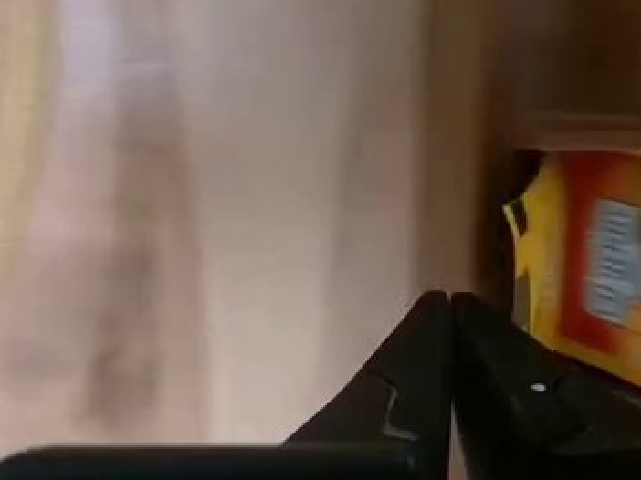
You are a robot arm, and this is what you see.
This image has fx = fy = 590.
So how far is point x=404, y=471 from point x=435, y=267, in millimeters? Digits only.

137

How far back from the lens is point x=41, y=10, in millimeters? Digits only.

138

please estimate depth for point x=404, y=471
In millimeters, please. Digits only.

34

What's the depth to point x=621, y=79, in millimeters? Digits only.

153

